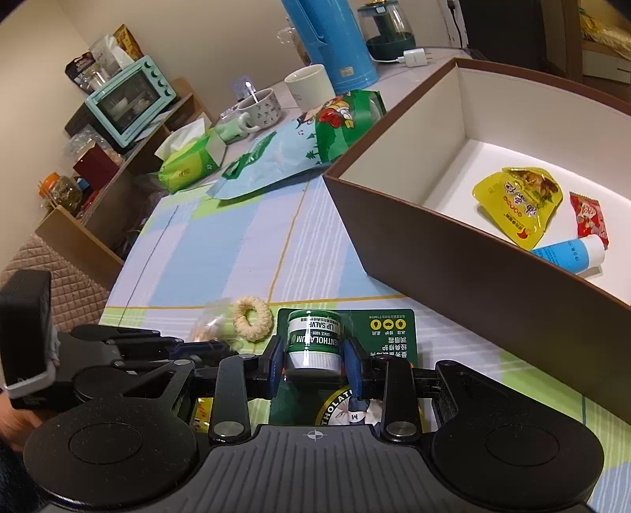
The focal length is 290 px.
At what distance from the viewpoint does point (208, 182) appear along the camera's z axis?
0.53 m

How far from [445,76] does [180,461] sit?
13.99 inches

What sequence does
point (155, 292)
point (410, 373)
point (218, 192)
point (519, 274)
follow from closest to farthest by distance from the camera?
point (410, 373) → point (519, 274) → point (155, 292) → point (218, 192)

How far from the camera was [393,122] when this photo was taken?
0.703ft

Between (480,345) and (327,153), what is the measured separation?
29.6 cm

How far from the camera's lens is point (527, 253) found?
10.6 cm

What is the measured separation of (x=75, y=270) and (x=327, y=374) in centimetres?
109.5

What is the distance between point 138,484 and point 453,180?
1.160 feet

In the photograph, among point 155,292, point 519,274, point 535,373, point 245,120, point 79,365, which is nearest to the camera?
point 519,274

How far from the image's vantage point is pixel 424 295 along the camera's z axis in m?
0.22

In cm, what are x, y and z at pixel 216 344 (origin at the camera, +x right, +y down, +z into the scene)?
(-8.8, 6.3, 24.6)

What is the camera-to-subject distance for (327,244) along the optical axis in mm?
317

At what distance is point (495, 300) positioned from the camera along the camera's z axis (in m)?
0.15

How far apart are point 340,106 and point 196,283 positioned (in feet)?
0.99

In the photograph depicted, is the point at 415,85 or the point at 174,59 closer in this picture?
the point at 415,85

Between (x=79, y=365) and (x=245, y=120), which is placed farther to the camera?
(x=245, y=120)

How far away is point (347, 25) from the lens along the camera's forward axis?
1.395 feet

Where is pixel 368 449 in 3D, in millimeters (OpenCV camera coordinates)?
(11, 36, 52)

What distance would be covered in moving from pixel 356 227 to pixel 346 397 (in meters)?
0.12

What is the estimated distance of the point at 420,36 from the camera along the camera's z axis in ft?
2.70

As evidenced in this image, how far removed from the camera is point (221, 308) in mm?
319

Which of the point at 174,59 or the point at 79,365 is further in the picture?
the point at 174,59

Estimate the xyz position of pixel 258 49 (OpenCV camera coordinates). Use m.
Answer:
(-0.245, -0.963, 0.980)
